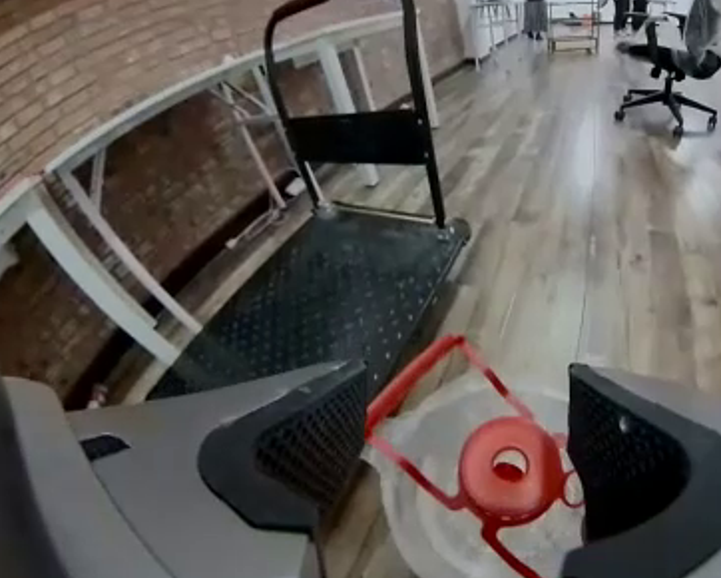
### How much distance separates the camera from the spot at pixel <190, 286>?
57.1 in

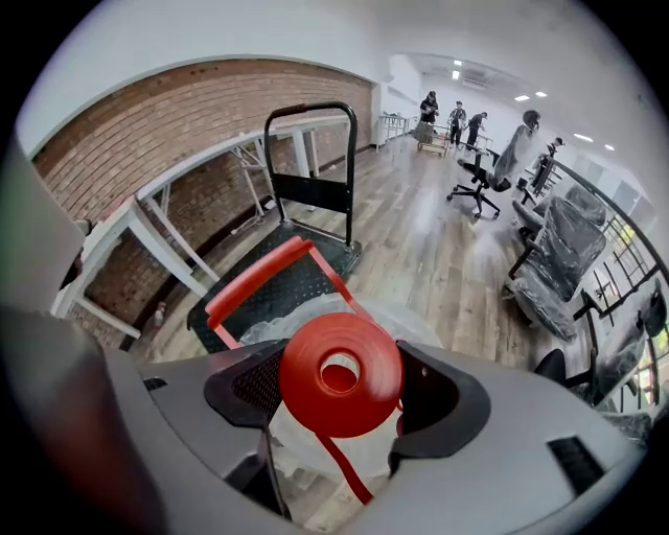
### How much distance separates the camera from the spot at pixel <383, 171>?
81.1 in

